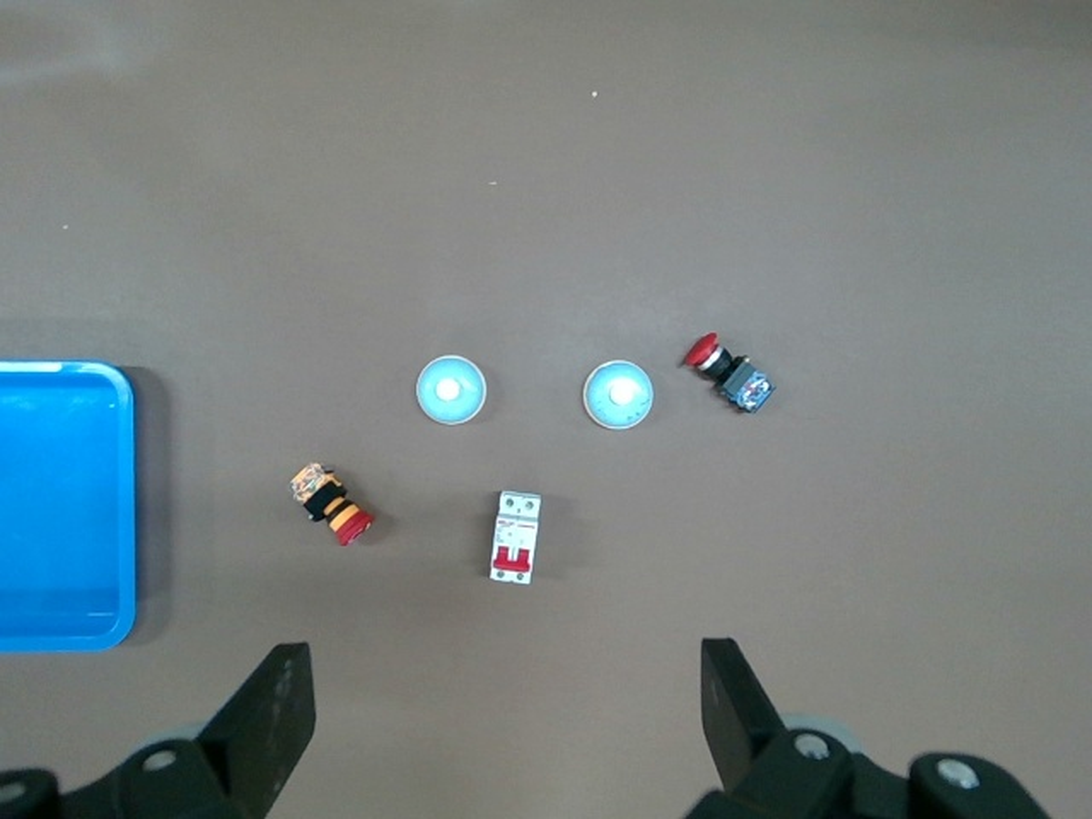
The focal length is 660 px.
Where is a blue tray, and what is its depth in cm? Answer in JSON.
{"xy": [65, 410], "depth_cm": 61.3}
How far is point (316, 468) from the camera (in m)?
0.599
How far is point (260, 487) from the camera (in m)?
0.620
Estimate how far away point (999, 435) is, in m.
0.627
